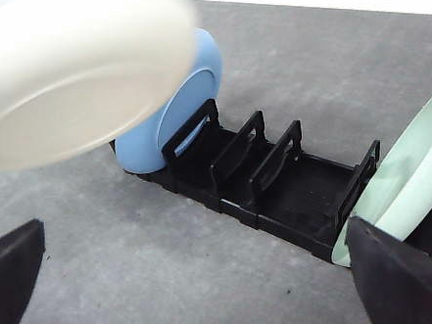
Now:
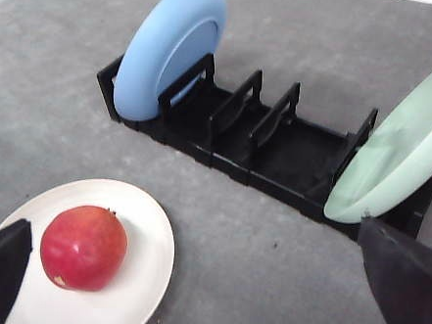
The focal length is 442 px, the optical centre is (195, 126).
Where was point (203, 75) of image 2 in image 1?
[208, 119]
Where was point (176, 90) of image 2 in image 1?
[180, 139]
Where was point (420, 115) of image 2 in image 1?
[424, 143]
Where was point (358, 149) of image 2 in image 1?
[367, 181]
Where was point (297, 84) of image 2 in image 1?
[296, 122]
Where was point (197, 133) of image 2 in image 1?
[206, 179]
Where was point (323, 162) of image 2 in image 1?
[334, 198]
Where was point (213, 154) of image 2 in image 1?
[220, 200]
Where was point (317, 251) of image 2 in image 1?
[332, 294]
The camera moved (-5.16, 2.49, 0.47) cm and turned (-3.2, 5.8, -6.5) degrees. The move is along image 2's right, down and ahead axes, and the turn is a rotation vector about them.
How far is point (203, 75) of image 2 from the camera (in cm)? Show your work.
Same point in image 1: (208, 119)
Lens distortion: small
With the camera's turn undone = (208, 119) rotated by (3.2, -5.8, 6.5) degrees = (165, 93)
Shift in x = 165 - 203 = -38 px
Pixels from centre = 165 - 195 = -30 px
Depth = (focal length * move right - pixels from centre * move ahead) / shift = (442 * (-5.16) - (-30) * 0.47) / (-38) = (-2280.72 - (-14.1)) / (-38) = -2266.62 / (-38) = 59.6 cm
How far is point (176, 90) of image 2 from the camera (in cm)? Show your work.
Same point in image 1: (180, 139)
Lens distortion: small
With the camera's turn undone = (180, 139) rotated by (3.2, -5.8, 6.5) degrees = (135, 110)
Shift in x = 135 - 176 = -41 px
Pixels from centre = 135 - 195 = -60 px
Depth = (focal length * move right - pixels from centre * move ahead) / shift = (442 * (-5.16) - (-60) * 0.47) / (-41) = (-2280.72 - (-28.2)) / (-41) = -2252.52 / (-41) = 54.9 cm
